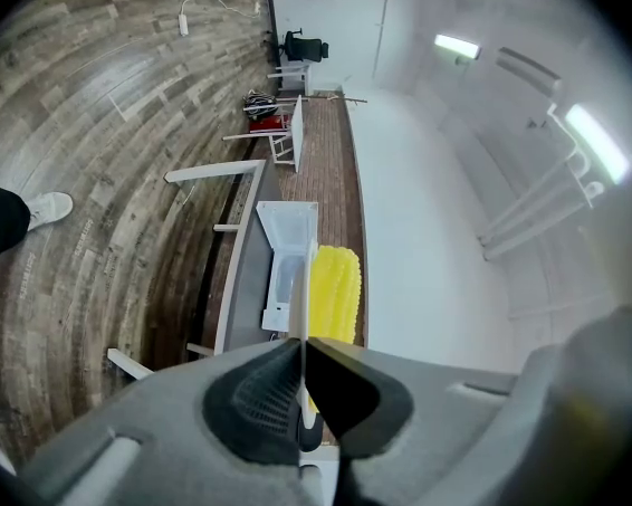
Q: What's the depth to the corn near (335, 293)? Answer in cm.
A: about 13.4 centimetres
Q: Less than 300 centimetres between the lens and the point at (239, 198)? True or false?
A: true
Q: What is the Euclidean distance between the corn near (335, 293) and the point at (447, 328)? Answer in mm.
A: about 1551 millimetres
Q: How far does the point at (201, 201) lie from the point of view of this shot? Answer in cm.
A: about 123.5 centimetres
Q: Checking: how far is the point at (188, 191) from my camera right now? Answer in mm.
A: about 1056 millimetres
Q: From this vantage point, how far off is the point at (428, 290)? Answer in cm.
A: about 122.6 centimetres
